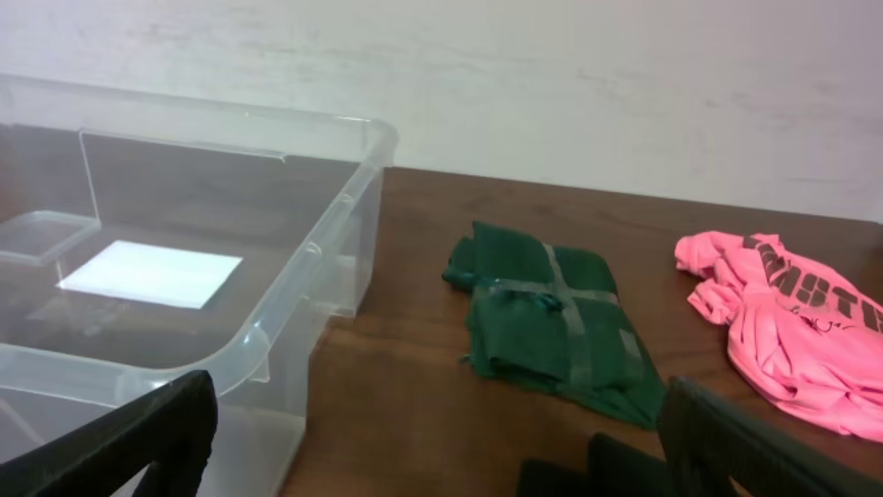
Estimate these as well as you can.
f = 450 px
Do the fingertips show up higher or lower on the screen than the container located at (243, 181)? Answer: lower
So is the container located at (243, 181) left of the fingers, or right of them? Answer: left
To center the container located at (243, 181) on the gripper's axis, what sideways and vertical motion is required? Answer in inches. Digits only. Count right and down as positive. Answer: (-7.1, 1.7)
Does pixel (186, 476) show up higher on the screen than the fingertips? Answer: no
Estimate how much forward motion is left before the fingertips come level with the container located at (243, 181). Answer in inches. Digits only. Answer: 12.7
